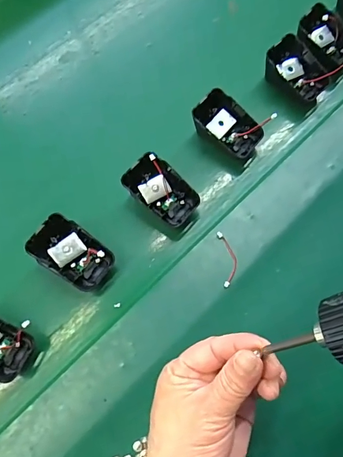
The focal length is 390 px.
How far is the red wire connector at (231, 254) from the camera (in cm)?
36.5
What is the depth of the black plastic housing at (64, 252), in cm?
35.6
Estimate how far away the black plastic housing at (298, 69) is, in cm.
42.5
